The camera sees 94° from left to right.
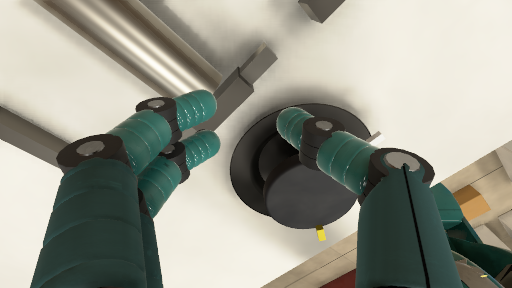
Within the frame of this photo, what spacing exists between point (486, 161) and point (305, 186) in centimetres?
189.9

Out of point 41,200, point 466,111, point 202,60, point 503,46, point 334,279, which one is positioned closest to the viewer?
point 202,60

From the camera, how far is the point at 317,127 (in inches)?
4.09

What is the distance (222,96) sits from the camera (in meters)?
0.226

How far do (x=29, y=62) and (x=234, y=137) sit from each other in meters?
0.213

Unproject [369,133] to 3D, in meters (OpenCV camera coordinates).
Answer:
(0.130, -0.012, 0.276)

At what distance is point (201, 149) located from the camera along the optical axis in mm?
120

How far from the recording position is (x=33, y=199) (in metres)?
0.323

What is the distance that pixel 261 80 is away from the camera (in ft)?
0.841

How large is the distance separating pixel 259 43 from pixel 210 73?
0.213ft

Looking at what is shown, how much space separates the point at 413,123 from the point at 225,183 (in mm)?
254

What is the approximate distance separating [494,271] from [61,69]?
2.843ft

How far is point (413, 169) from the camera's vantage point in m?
0.078

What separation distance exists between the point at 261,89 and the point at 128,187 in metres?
0.214

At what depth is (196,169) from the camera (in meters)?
0.315

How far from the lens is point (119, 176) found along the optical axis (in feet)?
0.212

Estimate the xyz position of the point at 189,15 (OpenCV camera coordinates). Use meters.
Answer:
(-0.061, -0.117, 0.219)

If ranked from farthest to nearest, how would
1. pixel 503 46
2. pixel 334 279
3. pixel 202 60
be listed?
pixel 334 279
pixel 503 46
pixel 202 60

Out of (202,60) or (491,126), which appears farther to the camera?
(491,126)

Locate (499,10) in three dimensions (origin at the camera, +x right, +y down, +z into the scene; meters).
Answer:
(0.238, -0.131, 0.235)

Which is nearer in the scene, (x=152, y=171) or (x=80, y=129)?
(x=152, y=171)

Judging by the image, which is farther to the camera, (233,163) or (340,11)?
(233,163)

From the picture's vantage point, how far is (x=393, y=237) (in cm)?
5.8
